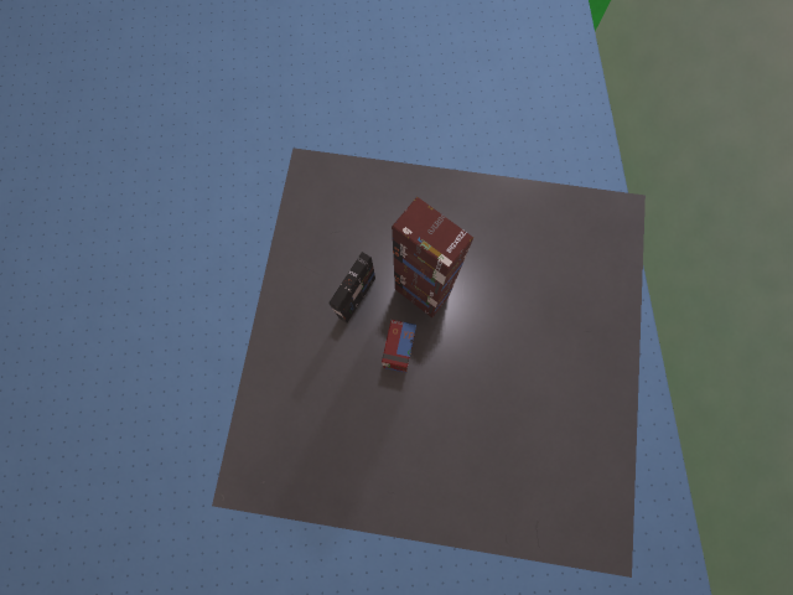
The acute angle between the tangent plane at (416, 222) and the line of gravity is 90°.
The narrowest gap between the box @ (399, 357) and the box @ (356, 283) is 4cm.
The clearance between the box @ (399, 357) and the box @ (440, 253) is 2cm.
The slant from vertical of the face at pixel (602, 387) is 90°.
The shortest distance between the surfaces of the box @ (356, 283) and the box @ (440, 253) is 2cm.
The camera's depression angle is 77°.
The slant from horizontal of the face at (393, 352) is 0°.
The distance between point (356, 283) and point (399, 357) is 7cm.
